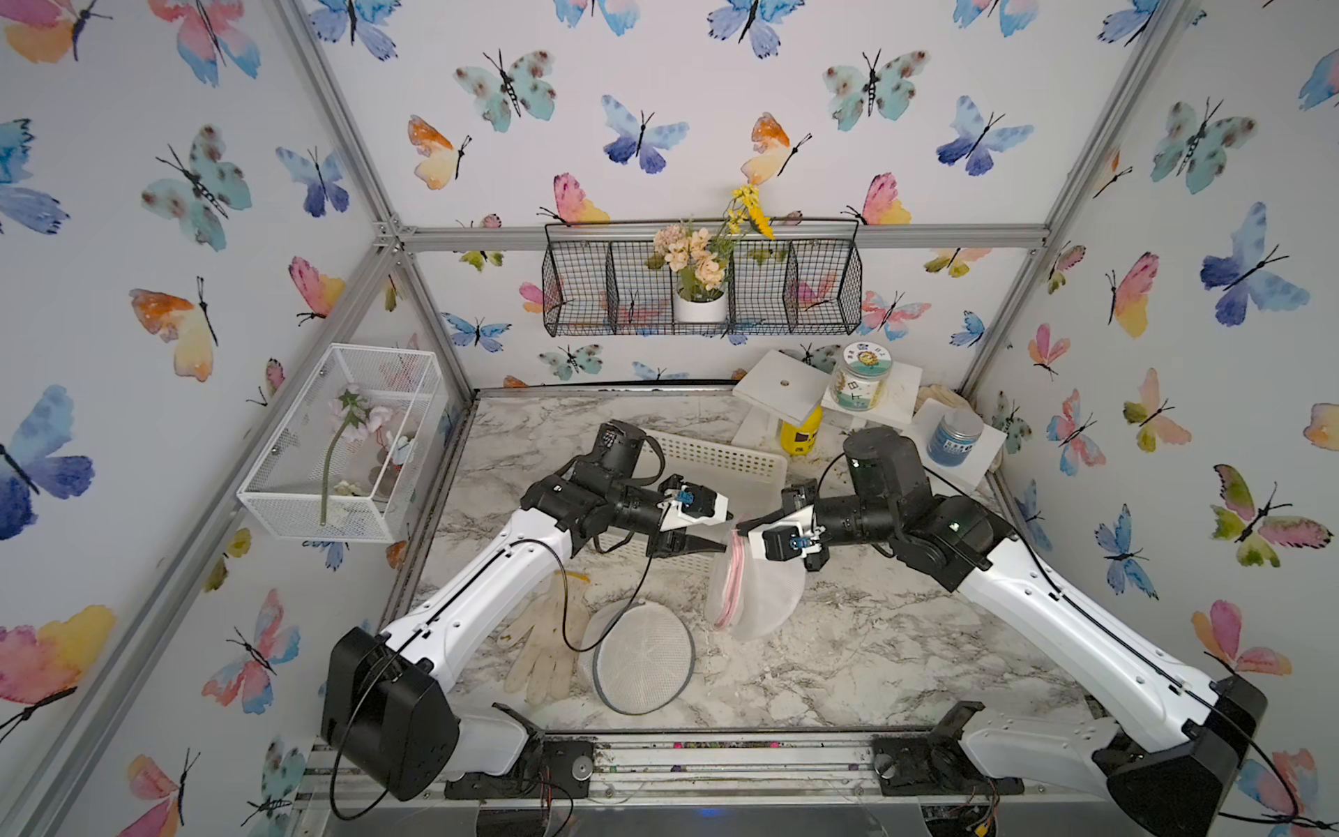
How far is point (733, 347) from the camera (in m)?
1.202
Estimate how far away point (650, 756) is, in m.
0.769
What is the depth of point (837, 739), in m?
0.780
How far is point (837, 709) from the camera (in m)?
0.812
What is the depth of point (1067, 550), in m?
0.990
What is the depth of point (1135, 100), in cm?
77.1
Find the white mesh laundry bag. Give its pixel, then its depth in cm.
(644, 657), 80.8 cm
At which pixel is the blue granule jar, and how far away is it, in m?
(953, 437), 0.853 m
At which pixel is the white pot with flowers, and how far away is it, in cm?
(694, 259), 82.5 cm
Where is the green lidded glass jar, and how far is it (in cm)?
(858, 384), 84.5 cm
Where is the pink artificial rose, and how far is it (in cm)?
(353, 418), 76.0 cm
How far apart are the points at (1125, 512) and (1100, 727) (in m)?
0.445
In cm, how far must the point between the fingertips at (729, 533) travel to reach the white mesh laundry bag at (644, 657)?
26.3
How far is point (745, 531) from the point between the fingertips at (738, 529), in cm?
1.7
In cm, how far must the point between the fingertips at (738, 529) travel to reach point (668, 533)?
9.1
